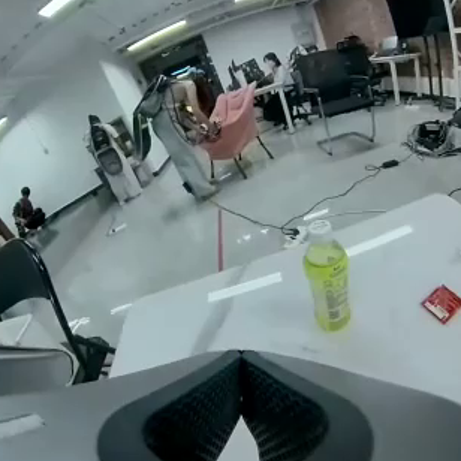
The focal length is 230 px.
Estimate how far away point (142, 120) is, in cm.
174.5
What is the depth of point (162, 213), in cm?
238.5
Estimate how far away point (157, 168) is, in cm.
414.2
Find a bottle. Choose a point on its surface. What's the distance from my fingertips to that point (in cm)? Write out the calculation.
Where the fingertips would meet: at (229, 345), depth ≈ 10.7 cm
Bottle: at (328, 279), depth ≈ 28.9 cm
Forward = object depth - fingertip depth = 28.9 - 10.7 = 18.2 cm
Right of the fingertips ≈ 12.0 cm
Down from the fingertips ≈ 0.0 cm
Total distance = √(forward² + right² + down²) = √(18.2² + 12.0² + 0.0²) = 21.8 cm
